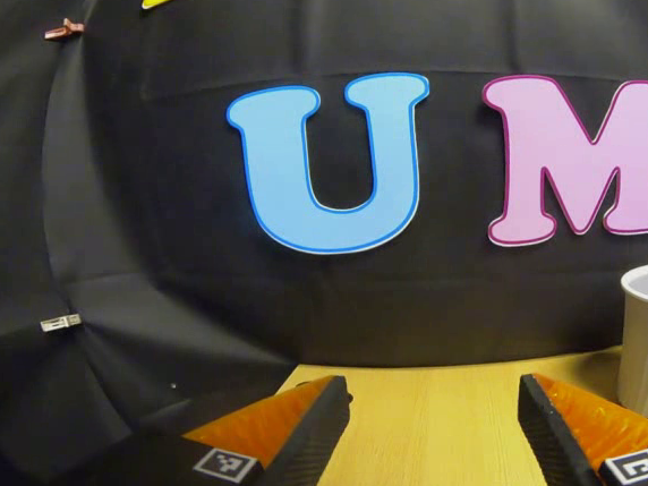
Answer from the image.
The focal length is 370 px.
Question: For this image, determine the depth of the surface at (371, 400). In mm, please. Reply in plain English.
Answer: The camera is 562 mm from the surface at (371, 400).

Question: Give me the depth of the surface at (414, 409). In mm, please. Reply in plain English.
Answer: 512 mm.

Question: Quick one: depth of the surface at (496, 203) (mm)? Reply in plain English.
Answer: Approximately 470 mm.

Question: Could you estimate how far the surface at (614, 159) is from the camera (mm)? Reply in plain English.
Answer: Its depth is about 392 mm.

